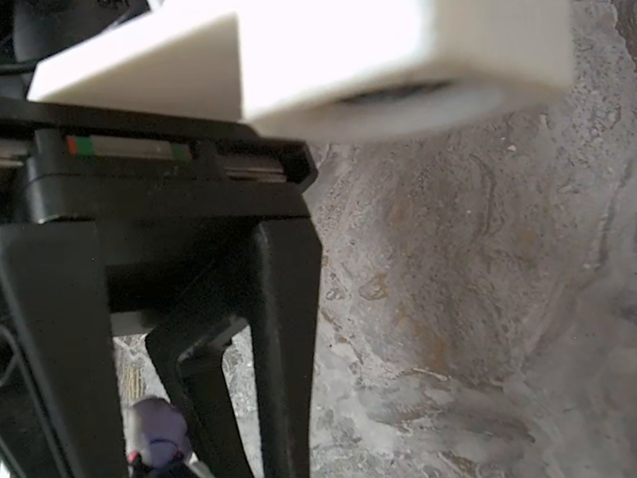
Q1. closer one? the spot at pixel column 621, row 384 / the spot at pixel column 6, row 200
Tell me briefly.
A1. Should be the spot at pixel column 6, row 200.

Q2. Does the camera see the spot at pixel column 623, row 103 at a greater distance than the spot at pixel column 101, row 327?
A2. Yes.

Q3. Estimate how far from the lens the spot at pixel column 575, row 218 is. (in millimeters) A rough figure will do. Tell me briefly.
A3. About 299 millimetres.

Q4. the depth at the spot at pixel column 463, row 400? (in millimeters) A rough figure will do. Tell me briefly.
A4. Its depth is about 269 millimetres.

Q5. How far does the spot at pixel column 368, row 370 lie from the point of view of this shot? (in millimeters) A rough figure will do. Tell me briefly.
A5. Close to 285 millimetres.

